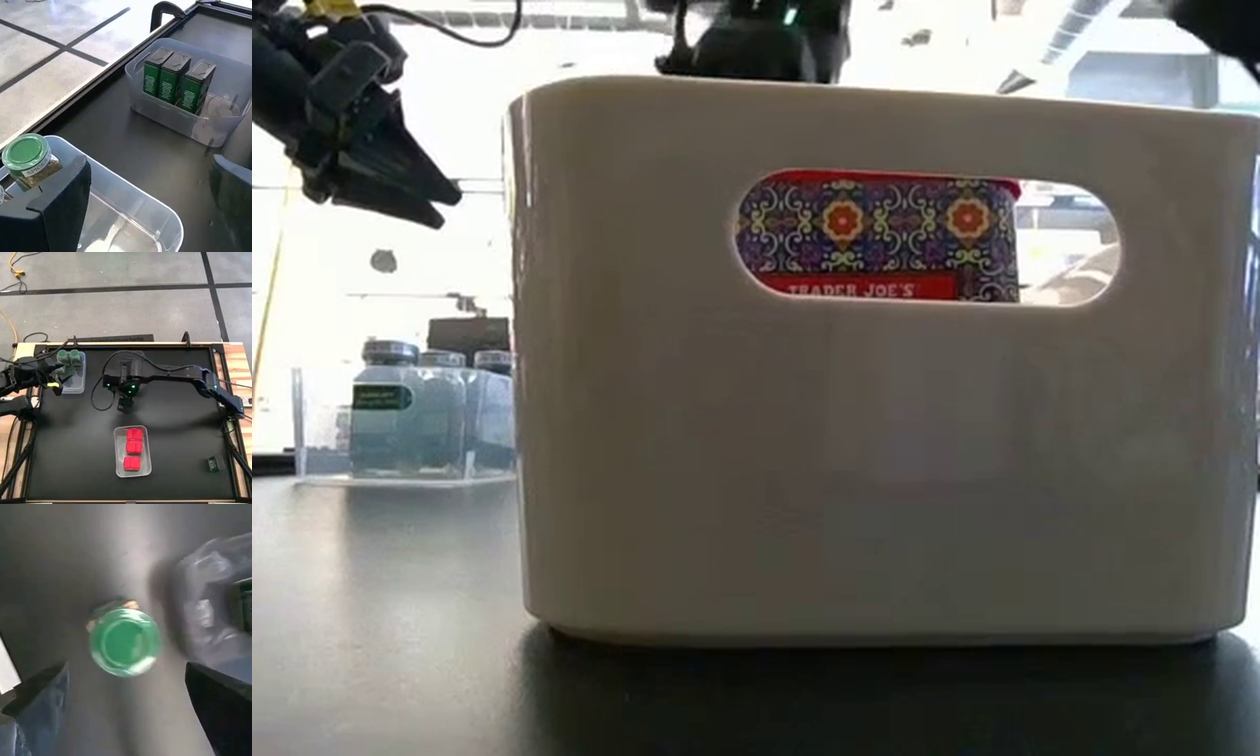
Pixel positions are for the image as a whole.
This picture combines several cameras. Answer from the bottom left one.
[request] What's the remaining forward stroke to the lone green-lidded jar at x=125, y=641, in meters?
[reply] Approx. 0.024 meters.
